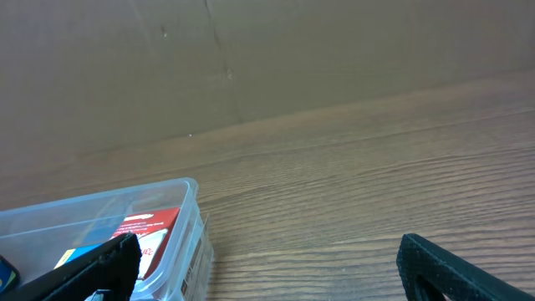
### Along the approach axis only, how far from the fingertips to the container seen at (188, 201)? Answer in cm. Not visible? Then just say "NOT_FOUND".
15.3 cm.

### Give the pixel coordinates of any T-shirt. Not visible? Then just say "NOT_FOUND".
NOT_FOUND

